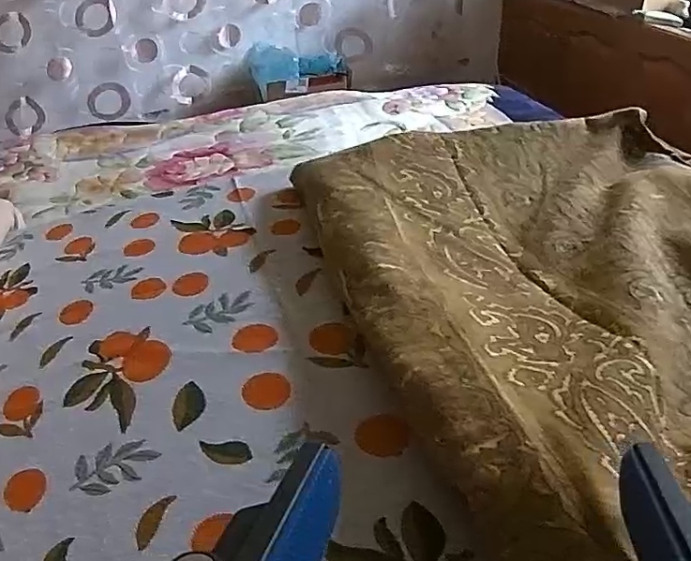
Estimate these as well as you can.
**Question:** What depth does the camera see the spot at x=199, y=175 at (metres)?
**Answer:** approx. 1.076 m

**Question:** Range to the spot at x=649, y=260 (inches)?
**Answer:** approx. 9.5 in

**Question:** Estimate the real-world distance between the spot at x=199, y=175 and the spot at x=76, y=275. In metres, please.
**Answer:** approx. 0.803 m

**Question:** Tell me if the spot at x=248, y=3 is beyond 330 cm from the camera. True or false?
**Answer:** false

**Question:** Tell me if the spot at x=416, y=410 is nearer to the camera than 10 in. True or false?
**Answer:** true

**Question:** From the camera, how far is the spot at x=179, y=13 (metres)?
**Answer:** approx. 1.760 m

